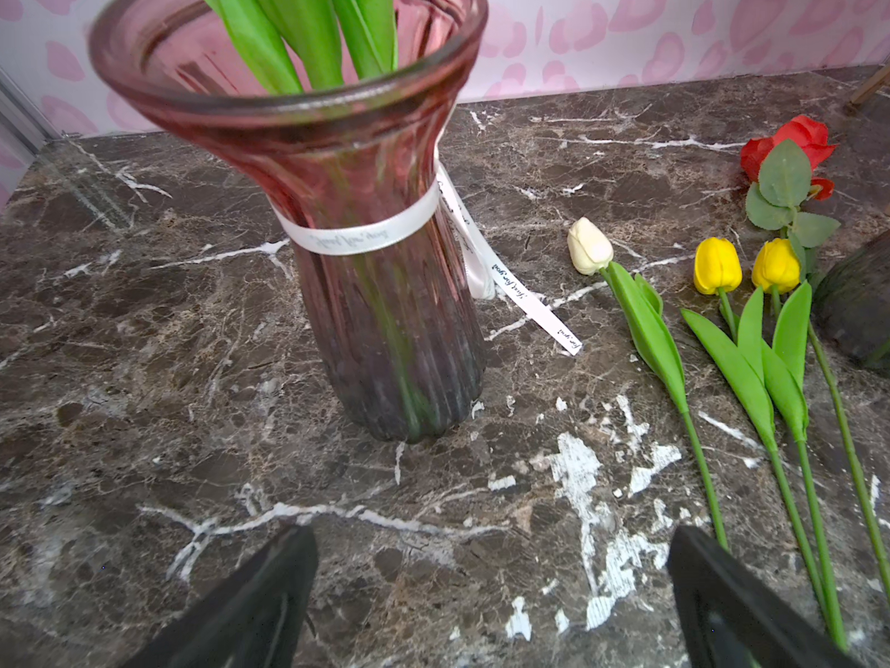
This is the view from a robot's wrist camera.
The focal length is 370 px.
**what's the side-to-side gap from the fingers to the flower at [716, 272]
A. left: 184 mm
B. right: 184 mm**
B

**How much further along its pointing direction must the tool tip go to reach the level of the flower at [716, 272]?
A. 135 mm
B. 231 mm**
B

